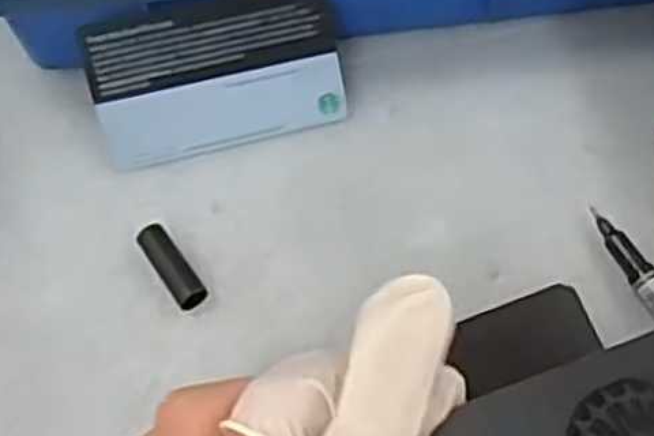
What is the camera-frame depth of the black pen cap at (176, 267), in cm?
30.7
